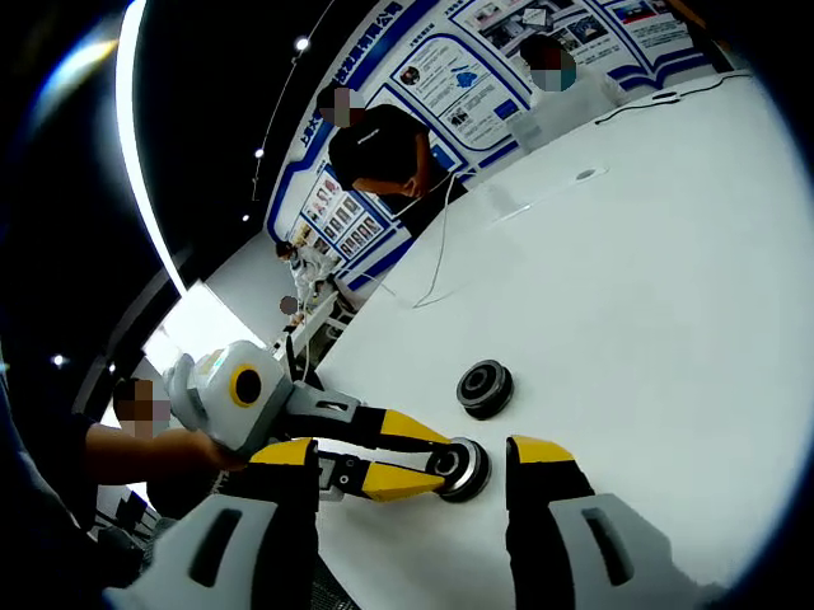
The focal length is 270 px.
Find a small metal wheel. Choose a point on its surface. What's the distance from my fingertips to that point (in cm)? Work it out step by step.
Where the fingertips would meet: at (420, 437), depth ≈ 12.5 cm
Small metal wheel: at (485, 386), depth ≈ 18.0 cm
Forward = object depth - fingertip depth = 18.0 - 12.5 = 5.5 cm
Right of the fingertips ≈ 4.7 cm
Down from the fingertips ≈ -1.1 cm
Total distance = √(forward² + right² + down²) = √(5.5² + 4.7² + (-1.1)²) = 7.3 cm
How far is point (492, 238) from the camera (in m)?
0.448
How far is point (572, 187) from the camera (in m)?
0.350
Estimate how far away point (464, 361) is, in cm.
25.6
